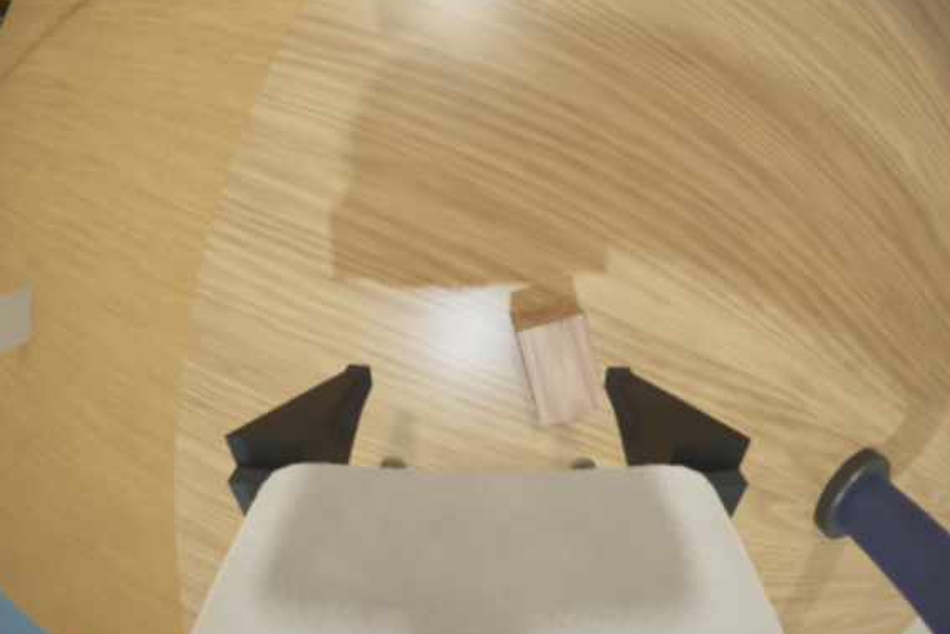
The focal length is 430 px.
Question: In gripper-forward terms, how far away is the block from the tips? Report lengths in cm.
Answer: Approx. 4.8 cm

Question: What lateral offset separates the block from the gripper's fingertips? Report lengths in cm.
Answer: Right 3.0 cm

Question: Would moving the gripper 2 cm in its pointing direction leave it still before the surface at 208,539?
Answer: Yes

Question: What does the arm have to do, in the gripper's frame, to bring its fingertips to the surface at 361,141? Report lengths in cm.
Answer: Left 6.1 cm, then up 7.1 cm, then forward 9.4 cm

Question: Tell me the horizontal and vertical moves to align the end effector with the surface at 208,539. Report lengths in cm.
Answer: Left 21.1 cm, then down 17.5 cm

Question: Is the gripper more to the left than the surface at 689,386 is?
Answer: Yes

